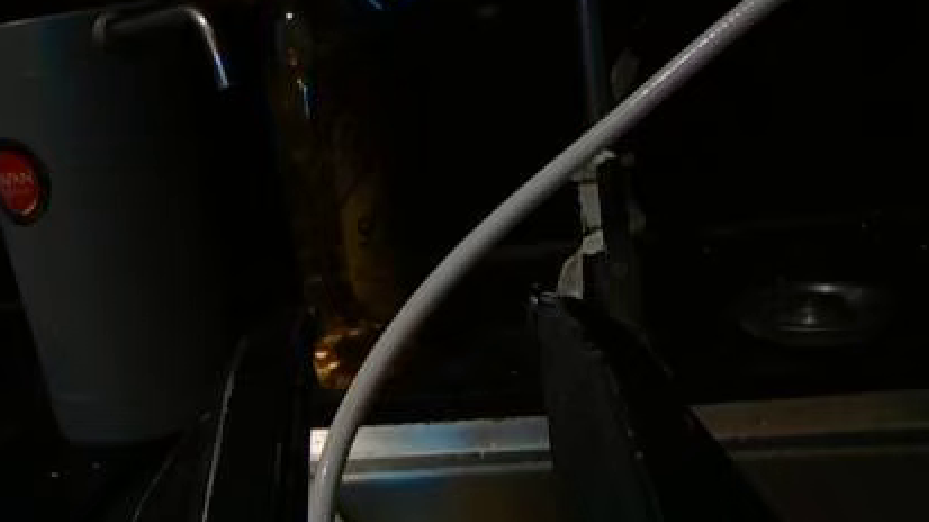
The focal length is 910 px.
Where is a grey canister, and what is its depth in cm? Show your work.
Location: (95, 106)
Endpoints: (8, 248), (219, 192)
Apparent size = √((219 - 8)² + (248 - 192)²) = 218 px
Physical size ≈ 12.2 cm
Depth = focal length × physical size / apparent size = 910 × 12.2 / 218 = 50.9 cm
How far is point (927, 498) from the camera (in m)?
0.43
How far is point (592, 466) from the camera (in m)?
0.09
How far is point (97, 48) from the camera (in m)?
0.47
